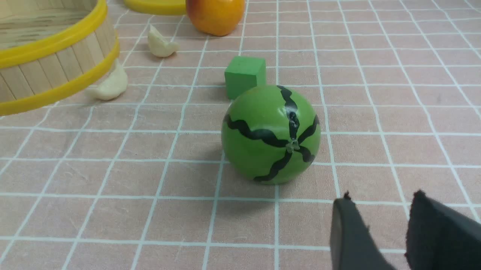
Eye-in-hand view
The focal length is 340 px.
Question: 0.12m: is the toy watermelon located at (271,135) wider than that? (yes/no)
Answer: no

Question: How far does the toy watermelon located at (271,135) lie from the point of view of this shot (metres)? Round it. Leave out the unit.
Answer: 0.23

